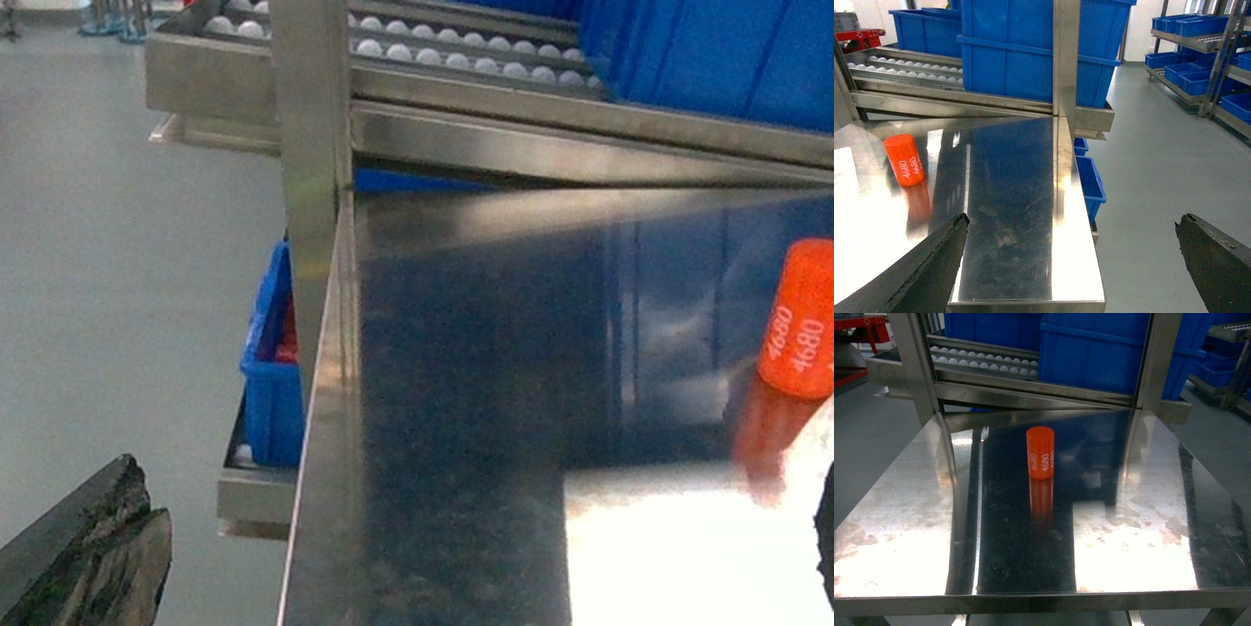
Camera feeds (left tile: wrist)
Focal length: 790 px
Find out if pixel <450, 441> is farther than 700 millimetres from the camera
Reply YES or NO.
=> NO
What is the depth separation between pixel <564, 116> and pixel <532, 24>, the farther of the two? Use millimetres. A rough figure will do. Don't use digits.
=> Three hundred ninety-five millimetres
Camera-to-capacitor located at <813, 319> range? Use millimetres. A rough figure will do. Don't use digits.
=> Four hundred forty-three millimetres
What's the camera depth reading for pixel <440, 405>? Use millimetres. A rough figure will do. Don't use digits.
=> Four hundred sixty millimetres
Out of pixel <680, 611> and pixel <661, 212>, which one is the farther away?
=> Pixel <661, 212>
